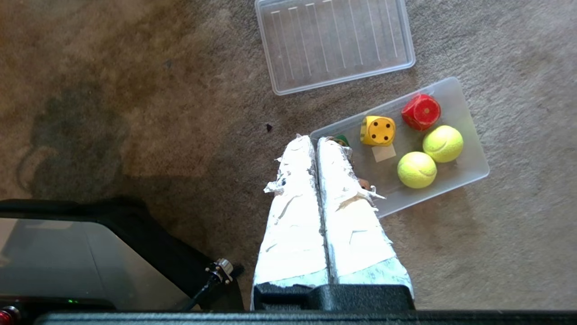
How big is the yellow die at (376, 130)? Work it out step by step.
True span ≈ 5.9 cm
Edges: (361, 129), (395, 132)
Span in the image = √((395 - 361)² + (132 - 129)²) = 34 px
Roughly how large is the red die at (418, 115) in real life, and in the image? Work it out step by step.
True span ≈ 5.9 cm
Edges: (409, 125), (434, 100)
Span in the image = √((434 - 409)² + (125 - 100)²) = 35 px
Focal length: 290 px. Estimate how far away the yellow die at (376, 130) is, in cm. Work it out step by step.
Distance = focal length · true span / span in the image = 290 · 5.9 / 34 = 50.3 cm
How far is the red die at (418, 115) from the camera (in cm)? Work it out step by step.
Distance = focal length · true span / span in the image = 290 · 5.9 / 35 = 48.9 cm
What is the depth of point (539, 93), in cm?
52.5
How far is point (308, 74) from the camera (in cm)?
56.4
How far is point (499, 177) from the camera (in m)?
0.55
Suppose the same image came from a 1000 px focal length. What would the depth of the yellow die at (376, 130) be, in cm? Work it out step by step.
Distance = focal length · true span / span in the image = 1000 · 5.9 / 34 = 173.5 cm
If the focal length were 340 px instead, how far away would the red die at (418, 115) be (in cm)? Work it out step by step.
Distance = focal length · true span / span in the image = 340 · 5.9 / 35 = 57.3 cm
